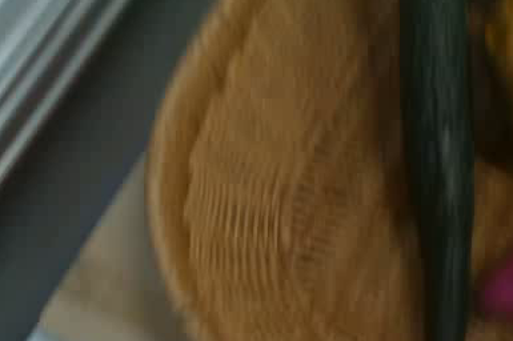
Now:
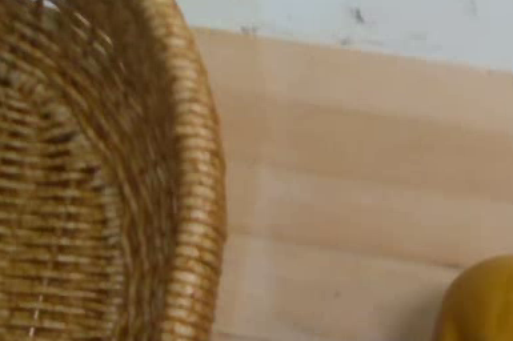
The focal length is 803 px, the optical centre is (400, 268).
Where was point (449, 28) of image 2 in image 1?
out of view
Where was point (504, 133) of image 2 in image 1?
out of view
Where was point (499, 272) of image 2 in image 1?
out of view
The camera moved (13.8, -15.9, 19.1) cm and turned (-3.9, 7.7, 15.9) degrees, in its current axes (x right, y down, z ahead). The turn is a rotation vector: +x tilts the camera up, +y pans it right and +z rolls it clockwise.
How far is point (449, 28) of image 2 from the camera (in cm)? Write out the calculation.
Match in image 1: out of view, so can't triangulate
Estimated depth ~ 27.5 cm
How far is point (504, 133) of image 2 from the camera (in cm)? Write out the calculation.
Match in image 1: out of view, so can't triangulate
Estimated depth ~ 26.3 cm
